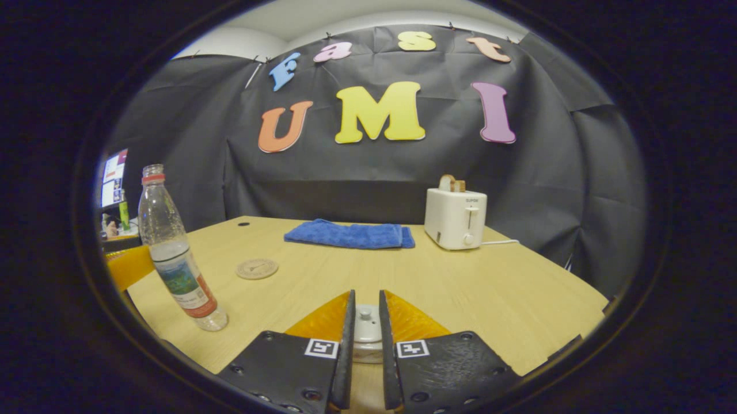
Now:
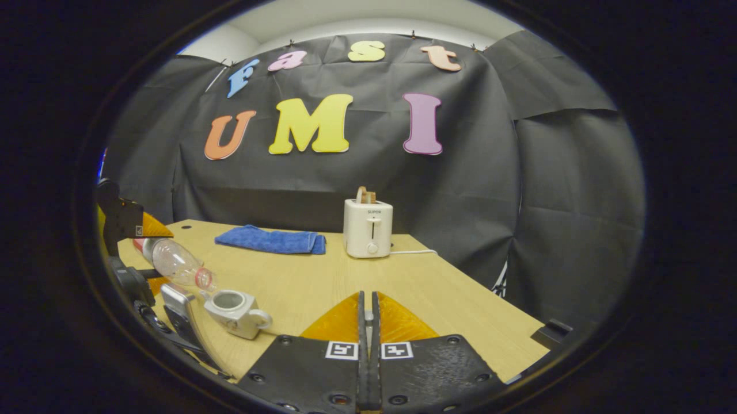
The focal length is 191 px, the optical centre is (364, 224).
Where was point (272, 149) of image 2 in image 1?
[339, 139]
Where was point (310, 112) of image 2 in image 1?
[376, 100]
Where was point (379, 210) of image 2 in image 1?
[476, 198]
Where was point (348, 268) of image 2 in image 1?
[443, 261]
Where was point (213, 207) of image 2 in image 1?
[273, 202]
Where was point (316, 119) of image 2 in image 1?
[385, 107]
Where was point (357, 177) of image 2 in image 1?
[437, 166]
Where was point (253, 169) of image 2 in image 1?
[319, 160]
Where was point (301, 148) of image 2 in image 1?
[373, 136]
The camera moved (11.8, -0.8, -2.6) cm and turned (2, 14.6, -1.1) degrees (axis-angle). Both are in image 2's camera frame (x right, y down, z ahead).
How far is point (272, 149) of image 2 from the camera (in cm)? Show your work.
In image 1: (339, 139)
Lens distortion: too large to triangulate
Estimated depth ≈ 63.7 cm
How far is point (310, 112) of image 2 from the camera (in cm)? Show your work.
In image 1: (376, 100)
Lens distortion: too large to triangulate
Estimated depth ≈ 60.0 cm
